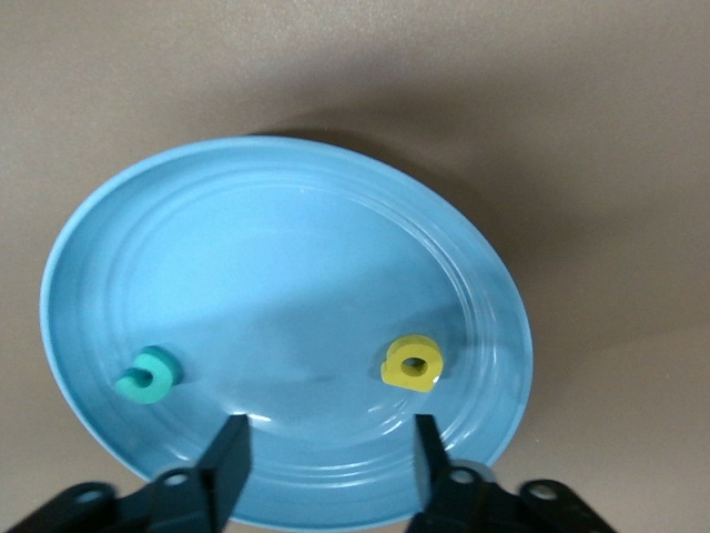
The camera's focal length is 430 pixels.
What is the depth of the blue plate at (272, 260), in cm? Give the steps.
Real size ≈ 18.8 cm
Edges: (63, 229), (513, 434)
Size in pixels = √((513 − 63)² + (434 − 229)²) = 494 px
Depth = focal length × real size / size in pixels = 430 × 18.8 / 494 = 16.4 cm
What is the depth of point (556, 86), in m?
0.146
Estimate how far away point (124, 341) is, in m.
0.190
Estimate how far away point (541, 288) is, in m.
0.180
